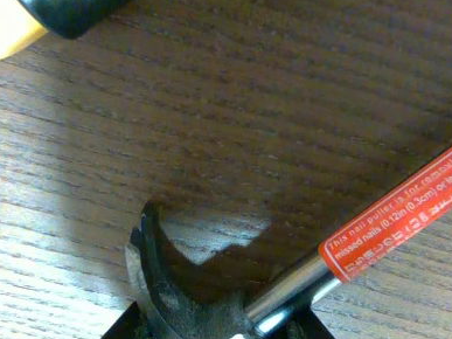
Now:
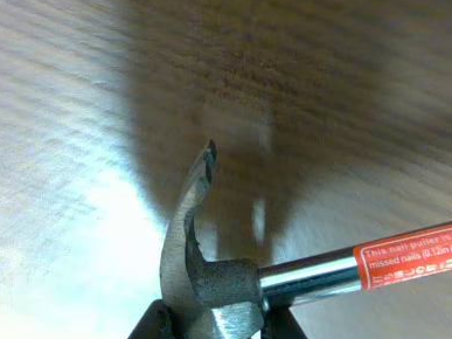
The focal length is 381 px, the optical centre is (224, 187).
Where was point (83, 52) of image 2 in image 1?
[14, 176]
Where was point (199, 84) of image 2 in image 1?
[142, 199]
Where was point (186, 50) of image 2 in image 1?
[123, 167]
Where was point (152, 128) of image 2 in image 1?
[98, 245]
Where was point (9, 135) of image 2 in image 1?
out of view
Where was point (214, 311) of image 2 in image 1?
moved
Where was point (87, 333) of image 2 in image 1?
out of view
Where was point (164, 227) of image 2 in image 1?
out of view
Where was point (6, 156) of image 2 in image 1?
out of view
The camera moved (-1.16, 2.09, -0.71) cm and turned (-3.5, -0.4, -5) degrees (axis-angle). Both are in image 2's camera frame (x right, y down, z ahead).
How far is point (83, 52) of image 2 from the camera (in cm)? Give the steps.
In image 1: (14, 176)
Lens distortion: small
With the camera's turn undone = (14, 176) rotated by (3.5, 0.4, 5) degrees = (19, 135)
Disparity in y = 135 - 52 = 83 px
Pixels from centre = 135 - 187 = -52 px
Depth = (focal length · move down - pixels from centre · move ahead) / disparity = (381 · 2.09 - (-52) · (-0.71)) / 83 = (796.29 - 36.92) / 83 = 759.37 / 83 = 9.1 cm
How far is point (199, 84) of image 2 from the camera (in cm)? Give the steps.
In image 1: (142, 199)
Lens distortion: small
With the camera's turn undone = (142, 199) rotated by (3.5, 0.4, 5) degrees = (145, 169)
Disparity in y = 169 - 84 = 85 px
Pixels from centre = 169 - 187 = -18 px
Depth = (focal length · move down - pixels from centre · move ahead) / disparity = (381 · 2.09 - (-18) · (-0.71)) / 85 = (796.29 - 12.78) / 85 = 783.51 / 85 = 9.2 cm
